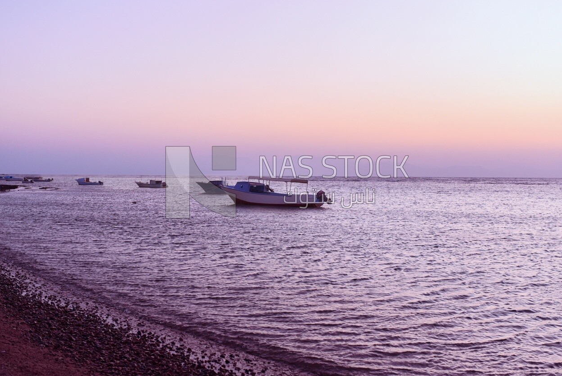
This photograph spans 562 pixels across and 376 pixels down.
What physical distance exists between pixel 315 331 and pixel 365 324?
1.35m

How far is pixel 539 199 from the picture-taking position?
70.8 m

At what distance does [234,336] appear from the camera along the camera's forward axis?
929 centimetres

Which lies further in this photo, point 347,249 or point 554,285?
point 347,249

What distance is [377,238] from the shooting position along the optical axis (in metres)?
26.1

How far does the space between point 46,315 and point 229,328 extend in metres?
4.07

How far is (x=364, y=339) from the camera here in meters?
9.29

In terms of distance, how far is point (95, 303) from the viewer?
11.5 metres

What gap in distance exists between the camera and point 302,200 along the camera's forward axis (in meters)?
48.3

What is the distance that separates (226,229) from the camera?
29.8 meters

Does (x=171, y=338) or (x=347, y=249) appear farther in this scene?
(x=347, y=249)

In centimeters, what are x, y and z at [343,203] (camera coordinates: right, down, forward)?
(895, 217, 6180)

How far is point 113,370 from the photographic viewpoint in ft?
22.9

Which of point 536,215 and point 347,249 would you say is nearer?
point 347,249

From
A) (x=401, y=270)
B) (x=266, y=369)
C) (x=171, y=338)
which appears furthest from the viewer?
(x=401, y=270)

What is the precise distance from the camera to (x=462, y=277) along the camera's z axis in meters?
15.7

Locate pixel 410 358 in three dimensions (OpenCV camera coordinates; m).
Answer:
(2.49, 3.27, 8.38)

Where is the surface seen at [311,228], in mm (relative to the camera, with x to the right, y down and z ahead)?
(2190, 2939, 31241)

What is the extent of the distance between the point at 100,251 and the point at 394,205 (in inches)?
1780

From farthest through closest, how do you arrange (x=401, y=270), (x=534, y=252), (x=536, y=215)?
(x=536, y=215), (x=534, y=252), (x=401, y=270)

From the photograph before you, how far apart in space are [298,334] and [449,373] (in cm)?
319

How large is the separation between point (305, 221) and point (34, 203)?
32.1 meters

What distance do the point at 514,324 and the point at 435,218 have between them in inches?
1220
